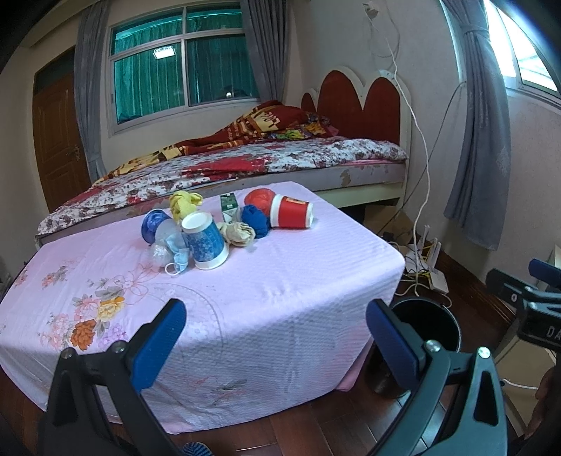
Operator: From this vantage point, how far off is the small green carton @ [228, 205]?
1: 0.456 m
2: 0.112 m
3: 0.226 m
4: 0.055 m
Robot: 1
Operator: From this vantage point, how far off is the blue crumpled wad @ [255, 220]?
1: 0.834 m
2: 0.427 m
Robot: 2
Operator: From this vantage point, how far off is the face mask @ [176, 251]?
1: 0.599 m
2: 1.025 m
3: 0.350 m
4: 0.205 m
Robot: 3
